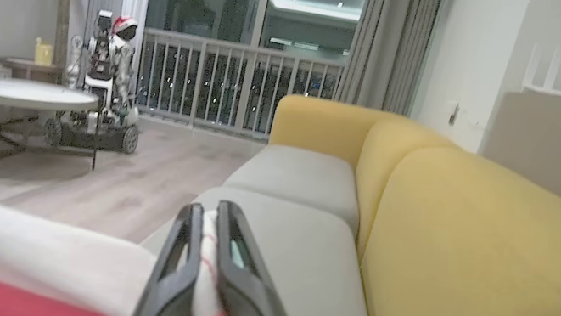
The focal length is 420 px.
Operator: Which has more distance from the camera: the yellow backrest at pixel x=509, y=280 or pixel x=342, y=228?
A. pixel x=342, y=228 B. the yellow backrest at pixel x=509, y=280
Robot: A.
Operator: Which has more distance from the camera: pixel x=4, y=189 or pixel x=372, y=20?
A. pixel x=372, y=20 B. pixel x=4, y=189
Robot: A.
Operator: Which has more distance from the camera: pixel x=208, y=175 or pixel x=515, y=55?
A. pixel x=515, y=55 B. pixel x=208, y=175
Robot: B.
